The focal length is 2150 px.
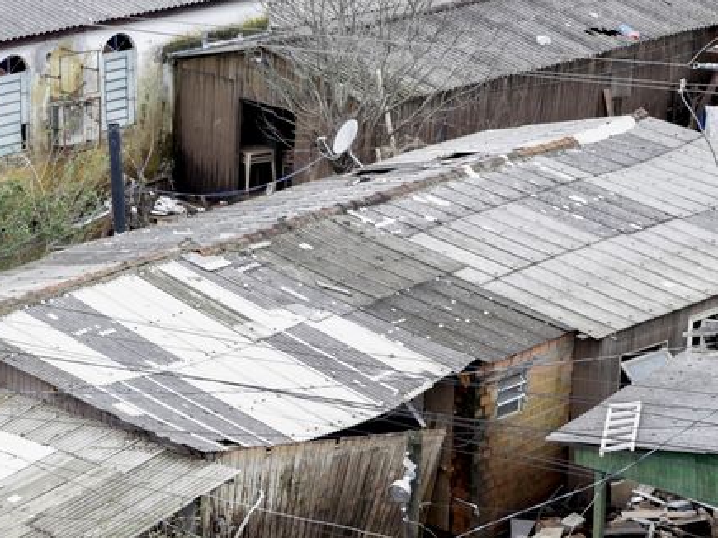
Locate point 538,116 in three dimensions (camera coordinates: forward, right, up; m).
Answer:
(29.27, 2.42, 2.06)

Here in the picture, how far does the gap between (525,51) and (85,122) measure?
19.9 feet

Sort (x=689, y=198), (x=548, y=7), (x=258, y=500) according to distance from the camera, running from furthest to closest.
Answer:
1. (x=548, y=7)
2. (x=689, y=198)
3. (x=258, y=500)

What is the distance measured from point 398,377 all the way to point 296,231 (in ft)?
9.94

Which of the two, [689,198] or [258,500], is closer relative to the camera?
[258,500]

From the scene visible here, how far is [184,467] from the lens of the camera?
16501mm

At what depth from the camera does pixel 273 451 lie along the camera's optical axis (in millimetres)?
16976

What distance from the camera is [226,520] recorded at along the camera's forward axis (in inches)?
656

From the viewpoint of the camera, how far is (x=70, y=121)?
27.6 metres

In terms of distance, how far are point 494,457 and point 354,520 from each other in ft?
6.87

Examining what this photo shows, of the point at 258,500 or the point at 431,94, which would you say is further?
the point at 431,94

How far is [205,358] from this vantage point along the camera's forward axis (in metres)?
18.2

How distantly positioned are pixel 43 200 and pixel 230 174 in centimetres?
530

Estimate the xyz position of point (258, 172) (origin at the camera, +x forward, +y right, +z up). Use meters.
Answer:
(28.47, -1.34, 1.28)

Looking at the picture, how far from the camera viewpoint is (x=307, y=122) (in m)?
27.1

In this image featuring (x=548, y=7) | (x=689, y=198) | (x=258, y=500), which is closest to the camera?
(x=258, y=500)

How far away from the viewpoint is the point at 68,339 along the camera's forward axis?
18.0 m

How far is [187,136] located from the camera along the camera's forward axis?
2895cm

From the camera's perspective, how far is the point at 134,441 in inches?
662

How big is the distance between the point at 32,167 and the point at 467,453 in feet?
31.7

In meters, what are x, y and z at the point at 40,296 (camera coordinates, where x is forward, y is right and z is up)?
(18.69, -2.79, -0.24)

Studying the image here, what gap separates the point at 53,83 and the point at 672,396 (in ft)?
39.2
